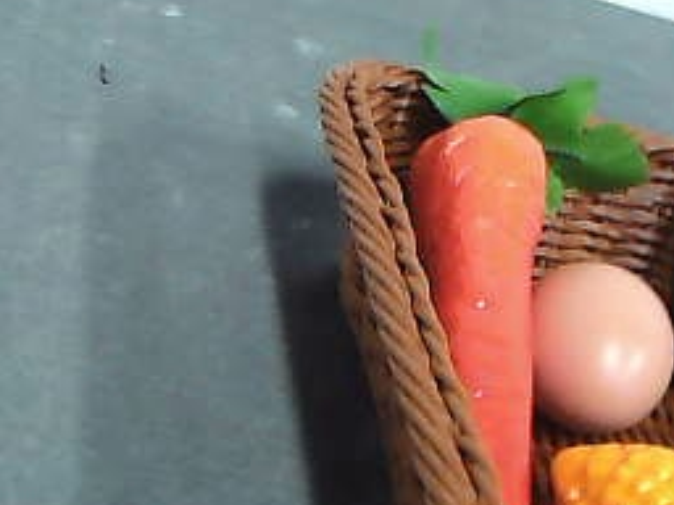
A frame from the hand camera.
**Of the two, the point at column 417, row 482 and the point at column 530, row 198, which one is farther back? Reply in plain English.**
I think the point at column 530, row 198.

**Of the two, the point at column 359, row 456 and the point at column 277, row 274, which one is farther back? Reply in plain English.**
I think the point at column 277, row 274.

**Of the two, the point at column 283, row 164 and the point at column 367, row 395, which one is farther back? Reply in plain English.**
I think the point at column 283, row 164.

**Estimate the distance from the camera to the point at column 472, row 214. Reply in plain English.**
The point at column 472, row 214 sits about 35.1cm away.

**Please compute the straight-line distance between the point at column 359, row 456 and the point at column 530, row 198. Reply in plain English.**
I'd say 9.4cm.

